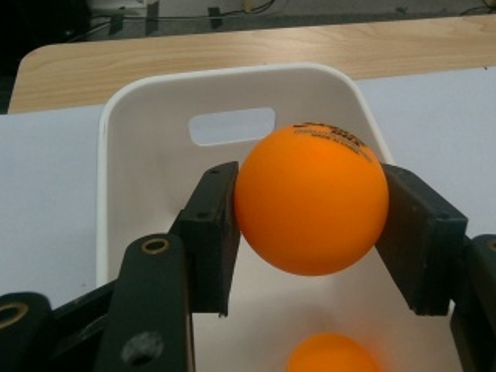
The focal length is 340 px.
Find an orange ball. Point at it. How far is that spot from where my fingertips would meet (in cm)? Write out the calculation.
Where the fingertips would meet: pixel (301, 192), depth: about 11.2 cm
Orange ball: pixel (310, 186), depth: about 8.1 cm
Forward = object depth - fingertip depth = 8.1 - 11.2 = -3.1 cm
Right of the fingertips: about 0.0 cm
Down from the fingertips: about -0.2 cm
Distance = sqrt(forward^2 + right^2 + down^2) = sqrt((-3.1)^2 + 0.0^2 + (-0.2)^2) = 3.1 cm
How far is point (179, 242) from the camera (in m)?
0.073
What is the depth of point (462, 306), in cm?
7.1
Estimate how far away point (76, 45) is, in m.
0.316
